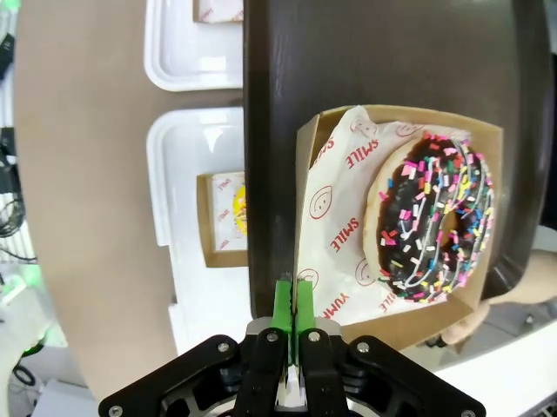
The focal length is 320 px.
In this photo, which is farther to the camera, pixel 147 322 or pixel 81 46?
pixel 147 322

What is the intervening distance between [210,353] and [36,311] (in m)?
0.721

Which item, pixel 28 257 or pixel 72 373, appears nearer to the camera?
pixel 28 257

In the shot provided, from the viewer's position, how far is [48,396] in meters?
1.387

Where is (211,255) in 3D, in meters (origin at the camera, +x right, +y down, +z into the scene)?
(-0.096, 0.056, 0.440)

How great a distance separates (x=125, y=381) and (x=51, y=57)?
1.949 ft

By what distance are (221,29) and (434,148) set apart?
0.330 meters

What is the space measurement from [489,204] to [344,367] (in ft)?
0.424

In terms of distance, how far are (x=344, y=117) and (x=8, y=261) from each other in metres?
0.802

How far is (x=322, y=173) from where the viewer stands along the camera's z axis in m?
0.146

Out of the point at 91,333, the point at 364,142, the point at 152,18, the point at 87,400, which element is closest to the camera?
the point at 364,142

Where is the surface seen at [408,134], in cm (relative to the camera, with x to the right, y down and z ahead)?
(6.7, -4.3, 15.1)

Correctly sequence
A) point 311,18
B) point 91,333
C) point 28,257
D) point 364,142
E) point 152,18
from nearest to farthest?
point 364,142, point 311,18, point 152,18, point 91,333, point 28,257

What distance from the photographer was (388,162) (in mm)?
145

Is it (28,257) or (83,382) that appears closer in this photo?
(28,257)

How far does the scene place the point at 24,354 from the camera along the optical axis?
1.673ft

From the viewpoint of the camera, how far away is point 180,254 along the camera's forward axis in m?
0.442

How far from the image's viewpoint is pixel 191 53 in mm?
359

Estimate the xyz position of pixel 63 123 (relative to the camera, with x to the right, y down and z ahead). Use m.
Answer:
(-0.311, -0.134, 0.370)

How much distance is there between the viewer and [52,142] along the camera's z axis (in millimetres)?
375

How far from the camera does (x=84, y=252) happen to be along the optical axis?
0.432 m

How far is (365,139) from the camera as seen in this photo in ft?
0.479

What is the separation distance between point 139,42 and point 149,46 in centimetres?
3.7
